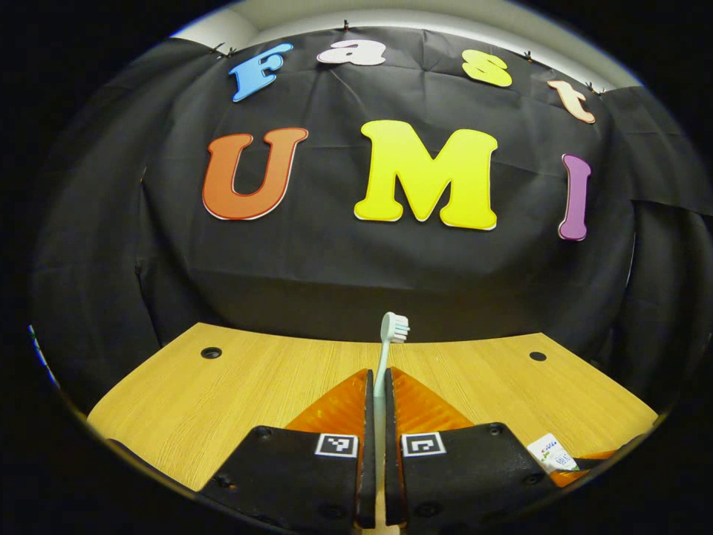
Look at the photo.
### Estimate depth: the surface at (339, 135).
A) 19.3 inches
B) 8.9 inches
A

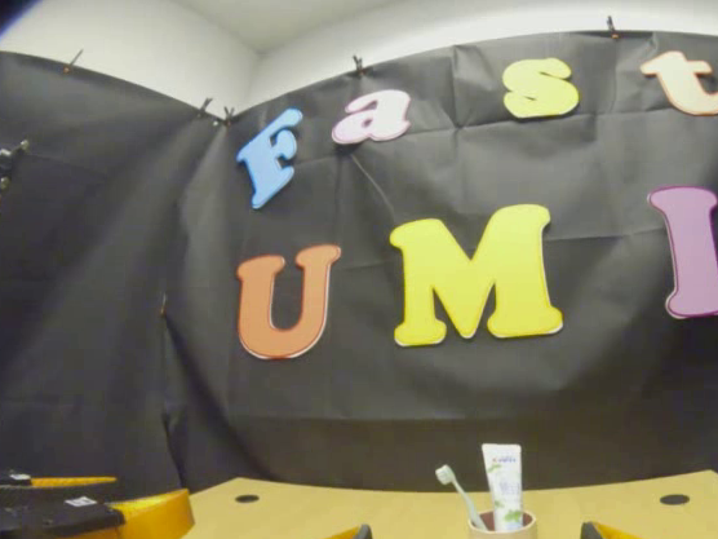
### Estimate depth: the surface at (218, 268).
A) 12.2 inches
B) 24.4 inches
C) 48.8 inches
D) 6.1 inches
C

